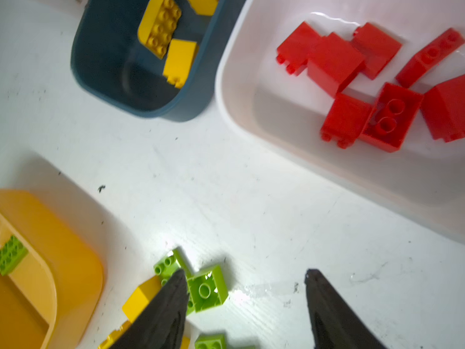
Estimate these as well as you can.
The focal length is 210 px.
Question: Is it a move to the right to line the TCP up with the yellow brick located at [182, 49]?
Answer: No.

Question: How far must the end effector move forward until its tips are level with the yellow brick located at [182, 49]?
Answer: 202 mm.

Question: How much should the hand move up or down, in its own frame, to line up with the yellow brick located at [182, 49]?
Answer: 86 mm up.

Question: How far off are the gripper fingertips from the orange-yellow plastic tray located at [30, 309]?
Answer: 394 mm.

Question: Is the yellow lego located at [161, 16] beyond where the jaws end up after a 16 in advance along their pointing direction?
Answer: No.

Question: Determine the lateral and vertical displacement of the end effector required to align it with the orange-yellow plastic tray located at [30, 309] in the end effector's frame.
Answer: 303 mm left and 225 mm down.

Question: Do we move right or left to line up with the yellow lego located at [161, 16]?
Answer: Left.

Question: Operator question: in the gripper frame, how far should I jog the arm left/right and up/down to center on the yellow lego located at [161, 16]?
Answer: 97 mm left and 119 mm up.

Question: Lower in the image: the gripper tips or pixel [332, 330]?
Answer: Pixel [332, 330].

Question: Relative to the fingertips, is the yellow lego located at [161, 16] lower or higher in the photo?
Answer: Higher.

